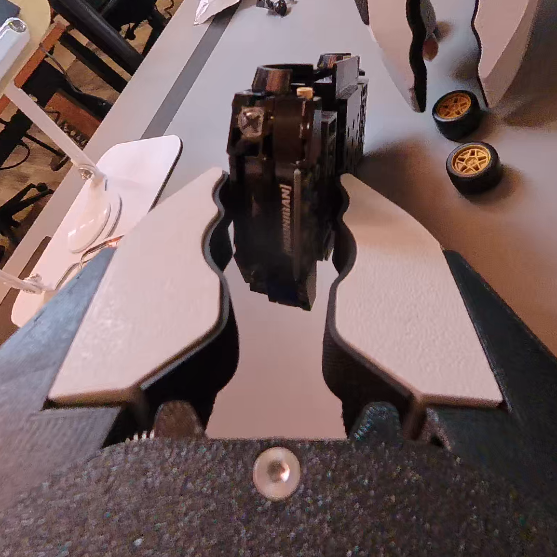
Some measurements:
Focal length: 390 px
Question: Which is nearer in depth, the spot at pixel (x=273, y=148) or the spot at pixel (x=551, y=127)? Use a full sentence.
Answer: Of the spot at pixel (x=273, y=148) and the spot at pixel (x=551, y=127), the camera is closer to the spot at pixel (x=273, y=148).

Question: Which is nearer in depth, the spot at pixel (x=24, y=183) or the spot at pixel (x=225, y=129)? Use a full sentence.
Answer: Of the spot at pixel (x=24, y=183) and the spot at pixel (x=225, y=129), the camera is closer to the spot at pixel (x=225, y=129).

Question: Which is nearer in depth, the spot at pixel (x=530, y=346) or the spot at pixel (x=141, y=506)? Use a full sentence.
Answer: Of the spot at pixel (x=530, y=346) and the spot at pixel (x=141, y=506), the camera is closer to the spot at pixel (x=141, y=506).

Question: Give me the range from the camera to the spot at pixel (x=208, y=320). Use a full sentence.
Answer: The camera is separated from the spot at pixel (x=208, y=320) by 7.7 centimeters.

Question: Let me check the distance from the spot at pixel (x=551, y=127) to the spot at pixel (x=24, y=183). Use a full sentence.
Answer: A straight line from the spot at pixel (x=551, y=127) to the spot at pixel (x=24, y=183) would be 357.8 centimeters long.

